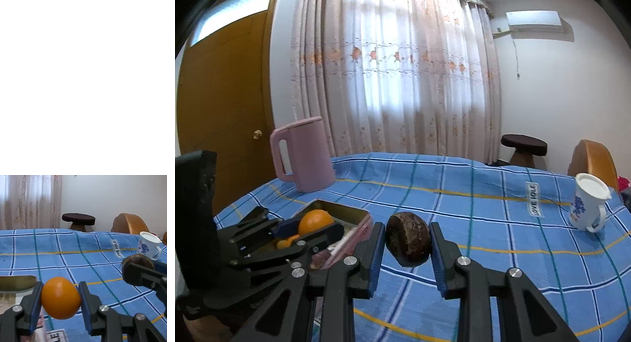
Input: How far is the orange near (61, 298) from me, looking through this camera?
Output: Roughly 9.2 cm from the viewpoint.
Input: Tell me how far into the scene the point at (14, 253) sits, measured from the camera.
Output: I'd estimate 35.8 cm.
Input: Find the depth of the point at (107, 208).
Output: It's 240.0 cm away.
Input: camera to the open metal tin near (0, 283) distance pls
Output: Its depth is about 21.0 cm.
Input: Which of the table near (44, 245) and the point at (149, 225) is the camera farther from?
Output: The more distant is the point at (149, 225).
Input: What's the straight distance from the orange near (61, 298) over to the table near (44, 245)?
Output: Roughly 34.5 cm.
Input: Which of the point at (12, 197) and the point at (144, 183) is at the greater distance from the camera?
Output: The point at (144, 183) is further away.
